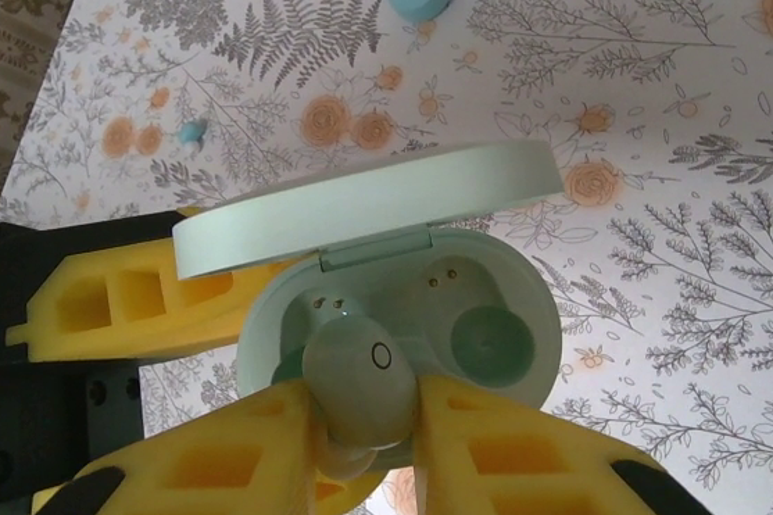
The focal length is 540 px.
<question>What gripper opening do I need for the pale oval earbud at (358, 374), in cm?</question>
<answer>1.5 cm</answer>
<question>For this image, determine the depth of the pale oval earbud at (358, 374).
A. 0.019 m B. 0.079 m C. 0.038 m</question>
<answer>B. 0.079 m</answer>
